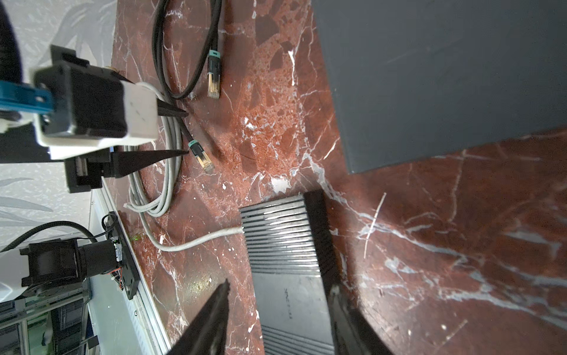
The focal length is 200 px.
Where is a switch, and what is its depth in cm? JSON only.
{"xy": [285, 267], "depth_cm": 14.2}
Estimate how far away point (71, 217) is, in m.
0.65
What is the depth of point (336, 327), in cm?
8.1
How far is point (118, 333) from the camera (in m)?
0.51
